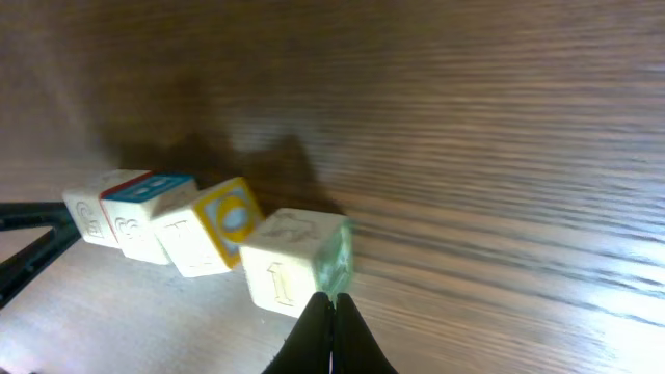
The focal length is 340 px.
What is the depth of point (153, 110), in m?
0.157
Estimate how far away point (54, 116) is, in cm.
19.6
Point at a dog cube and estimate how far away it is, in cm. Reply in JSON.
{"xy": [296, 248], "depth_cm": 11.2}
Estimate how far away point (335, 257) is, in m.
0.123
